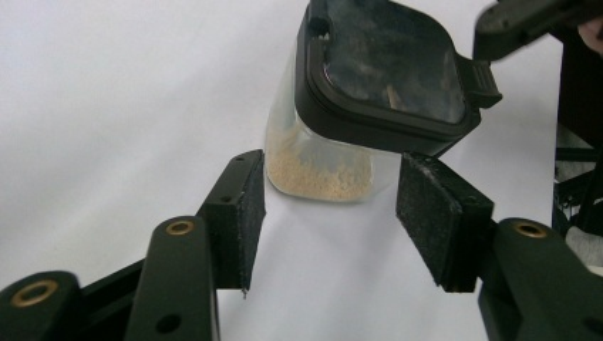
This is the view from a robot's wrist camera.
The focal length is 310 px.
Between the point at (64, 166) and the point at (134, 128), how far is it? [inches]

Best guess: 1.5 inches.

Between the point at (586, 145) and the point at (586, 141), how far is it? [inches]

Best guess: 0.7 inches.

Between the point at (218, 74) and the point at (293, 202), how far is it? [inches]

Best guess: 4.0 inches.

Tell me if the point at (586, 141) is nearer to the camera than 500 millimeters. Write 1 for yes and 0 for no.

0

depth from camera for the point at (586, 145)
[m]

Estimated at 1.103 meters.

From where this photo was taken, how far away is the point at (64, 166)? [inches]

About 6.1 inches from the camera.

